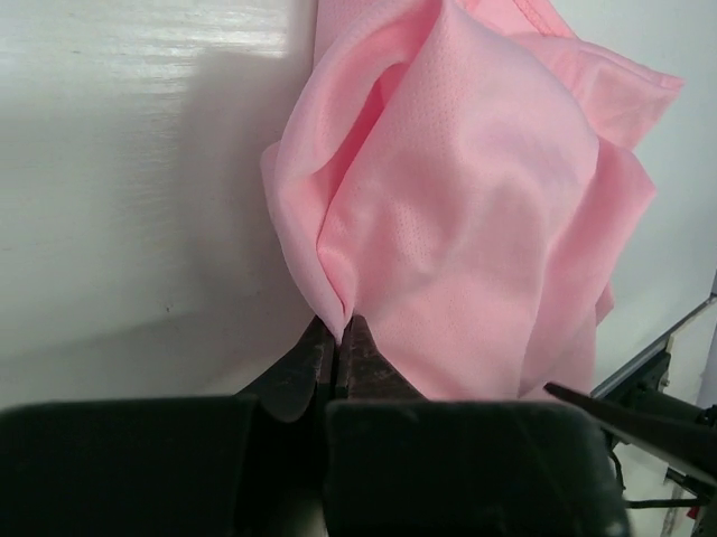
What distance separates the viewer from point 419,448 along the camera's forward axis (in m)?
0.032

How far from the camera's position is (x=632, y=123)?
10.69 inches

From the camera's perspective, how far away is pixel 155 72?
0.123m

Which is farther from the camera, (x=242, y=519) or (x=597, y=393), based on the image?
(x=597, y=393)

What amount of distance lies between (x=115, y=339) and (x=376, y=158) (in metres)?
0.100

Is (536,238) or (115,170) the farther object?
(536,238)

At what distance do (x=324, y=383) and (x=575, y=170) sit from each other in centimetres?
19.3

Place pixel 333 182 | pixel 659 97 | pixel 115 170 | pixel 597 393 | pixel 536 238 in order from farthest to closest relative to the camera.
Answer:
pixel 597 393 > pixel 659 97 > pixel 536 238 > pixel 333 182 > pixel 115 170

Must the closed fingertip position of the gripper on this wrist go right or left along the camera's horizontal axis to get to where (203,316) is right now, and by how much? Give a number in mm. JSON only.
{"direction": "left", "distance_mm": 49}

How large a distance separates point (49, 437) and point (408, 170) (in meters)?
0.127

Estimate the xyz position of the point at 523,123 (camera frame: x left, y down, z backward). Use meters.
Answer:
(-0.063, -0.059, -0.170)

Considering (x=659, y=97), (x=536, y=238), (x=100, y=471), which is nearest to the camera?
(x=100, y=471)

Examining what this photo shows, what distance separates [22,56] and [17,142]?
21 mm

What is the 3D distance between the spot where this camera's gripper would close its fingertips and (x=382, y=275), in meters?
0.021

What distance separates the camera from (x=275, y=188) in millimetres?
136

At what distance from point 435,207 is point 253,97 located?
0.230ft

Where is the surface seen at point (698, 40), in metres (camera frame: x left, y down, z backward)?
(-0.272, -0.189, -0.351)

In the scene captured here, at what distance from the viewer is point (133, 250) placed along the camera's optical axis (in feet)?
0.433

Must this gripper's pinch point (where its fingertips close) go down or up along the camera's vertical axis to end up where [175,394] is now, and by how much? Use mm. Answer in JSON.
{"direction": "down", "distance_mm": 26}

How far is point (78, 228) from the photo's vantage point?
0.399 ft

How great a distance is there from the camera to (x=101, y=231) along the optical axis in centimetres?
12.5

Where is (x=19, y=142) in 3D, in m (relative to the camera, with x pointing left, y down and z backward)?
(0.086, -0.033, -0.109)

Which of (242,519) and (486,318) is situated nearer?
(242,519)

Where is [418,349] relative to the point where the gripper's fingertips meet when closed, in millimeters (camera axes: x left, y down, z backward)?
(-28, 13, -24)

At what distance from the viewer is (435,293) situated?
0.548 feet

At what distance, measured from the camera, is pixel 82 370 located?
13.1 centimetres

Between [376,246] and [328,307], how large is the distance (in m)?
0.030
